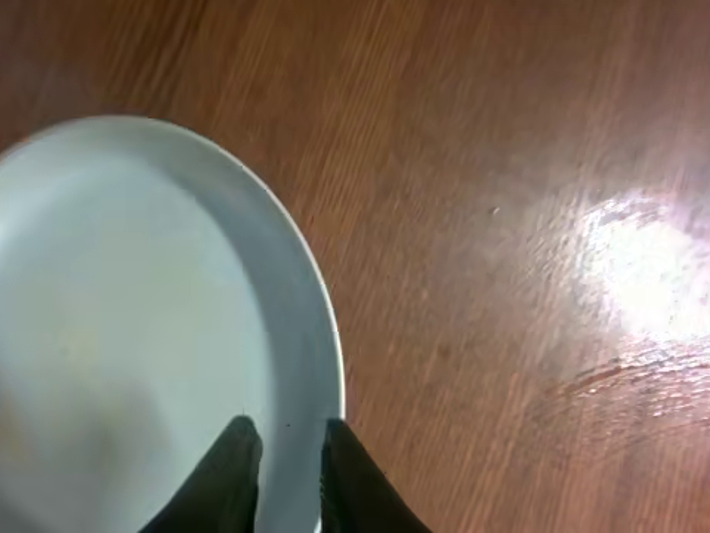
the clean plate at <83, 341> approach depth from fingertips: 11 cm
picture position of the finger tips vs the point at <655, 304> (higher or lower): lower
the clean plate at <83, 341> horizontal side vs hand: left
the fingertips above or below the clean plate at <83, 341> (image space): below
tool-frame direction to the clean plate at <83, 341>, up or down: down
